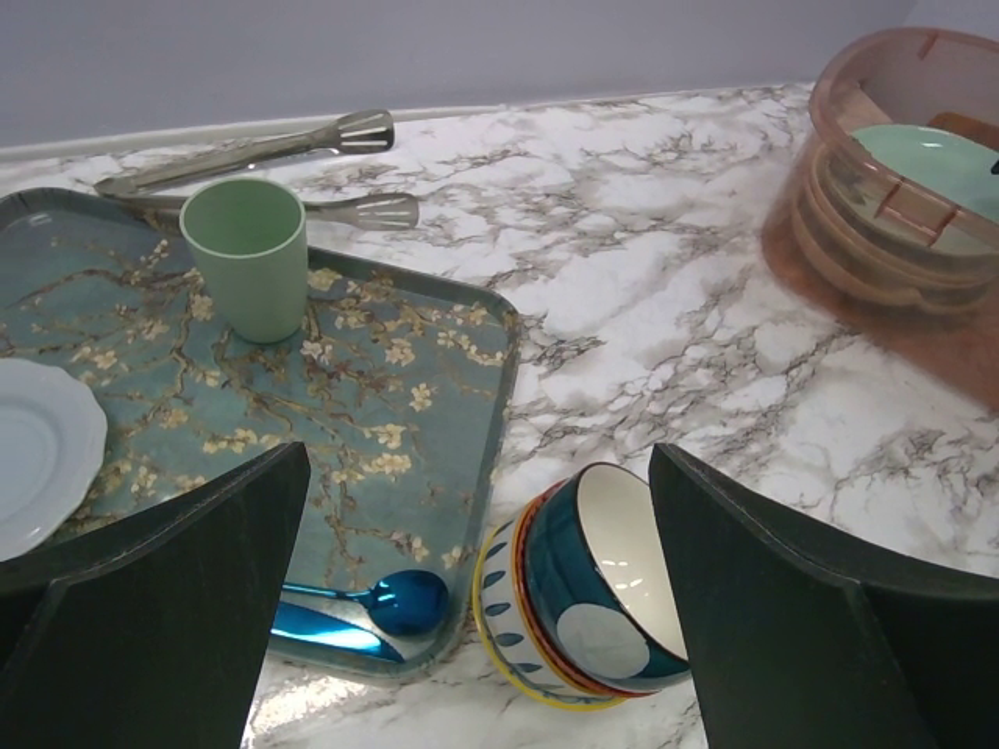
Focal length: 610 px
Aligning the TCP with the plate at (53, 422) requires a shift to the left.
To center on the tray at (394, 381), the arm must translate left.
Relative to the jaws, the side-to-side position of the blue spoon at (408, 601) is 5.0 cm to the left.
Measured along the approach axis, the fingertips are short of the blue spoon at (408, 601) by 5.1 cm.
